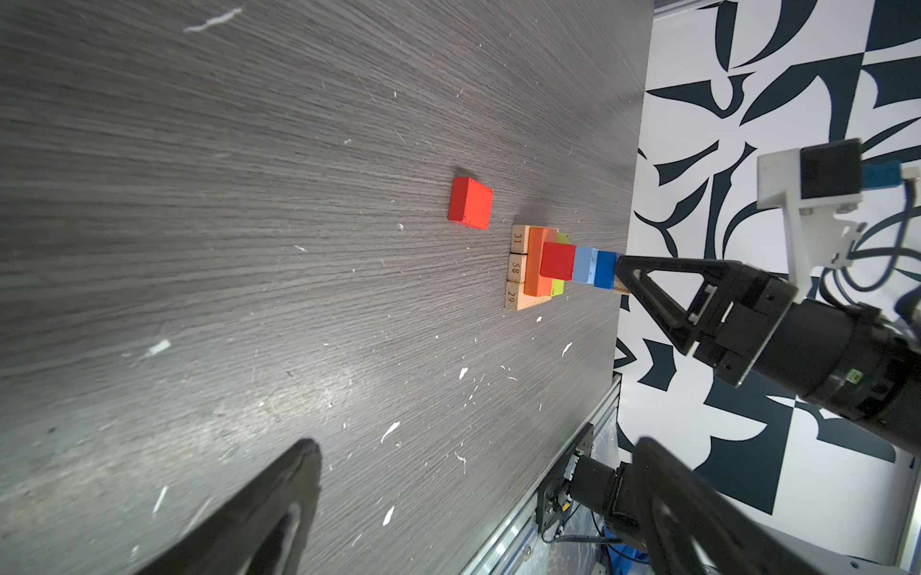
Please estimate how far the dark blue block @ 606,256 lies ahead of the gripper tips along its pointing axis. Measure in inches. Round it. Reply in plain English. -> Roughly 7 inches ahead of the tips.
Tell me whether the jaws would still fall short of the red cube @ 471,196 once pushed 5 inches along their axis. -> yes
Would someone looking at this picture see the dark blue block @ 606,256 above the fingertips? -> Yes.
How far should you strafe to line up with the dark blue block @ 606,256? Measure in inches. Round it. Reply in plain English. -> It comes to 5 inches to the right.
